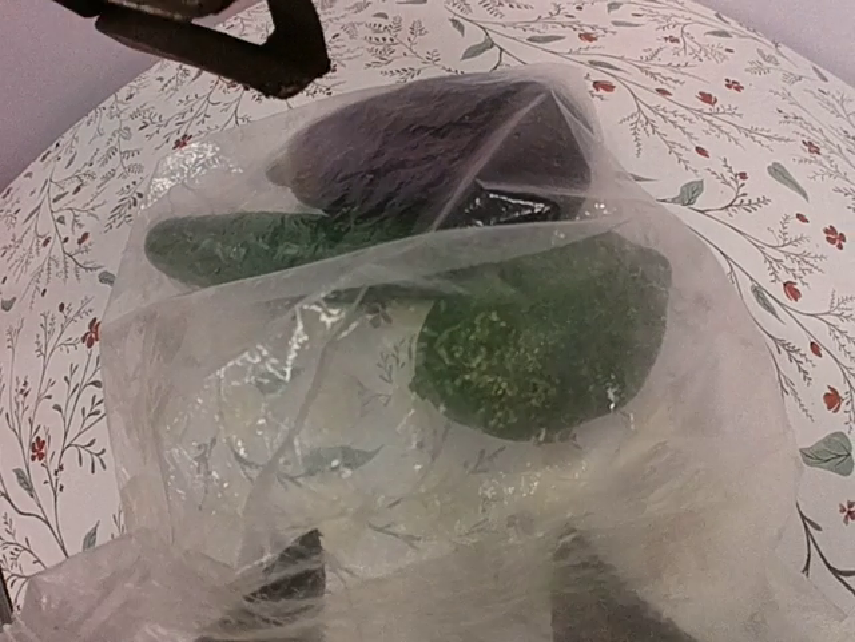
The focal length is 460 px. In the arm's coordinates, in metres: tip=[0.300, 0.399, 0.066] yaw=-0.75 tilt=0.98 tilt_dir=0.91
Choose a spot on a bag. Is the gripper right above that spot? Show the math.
Bag: pixel (437, 388)
Spot straight below the gripper: (458, 554)
Offset right in the picture ≈ -0.004 m
Offset up in the picture ≈ 0.056 m
Picture right, in the arm's axes = (cos(yaw), sin(yaw)) = (cos(-0.75), sin(-0.75)) = (0.732, -0.682)
Picture up, in the arm's axes = (-sin(yaw), cos(yaw)) = (0.682, 0.732)
Move = offset right × picture right + offset up × picture up = -0.004 × (0.732, -0.682) + 0.056 × (0.682, 0.732) = (0.035, 0.044) m
Target = tip + move = (0.300, 0.399) + (0.035, 0.044) = (0.335, 0.443) m
Distance to move = √(0.035² + 0.044²) = 0.056 m
Lined up (within 0.02 m)? 0.056 ≥ 0.02, so no
